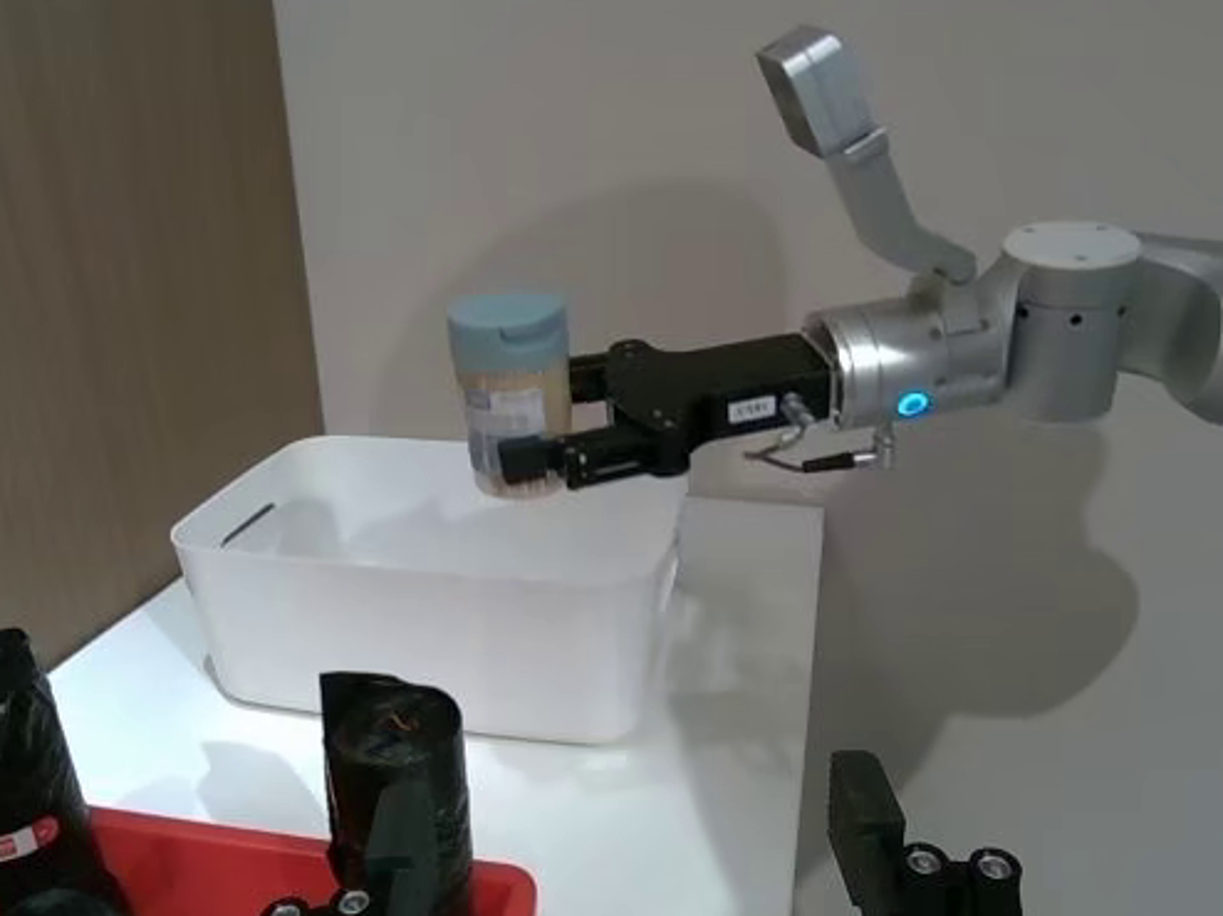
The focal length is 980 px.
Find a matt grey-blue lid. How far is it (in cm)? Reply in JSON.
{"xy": [501, 332], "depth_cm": 38.4}
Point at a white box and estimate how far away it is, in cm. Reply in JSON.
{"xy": [392, 605], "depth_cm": 54.7}
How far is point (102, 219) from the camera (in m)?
0.665
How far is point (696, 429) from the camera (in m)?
0.426
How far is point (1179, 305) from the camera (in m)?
0.424
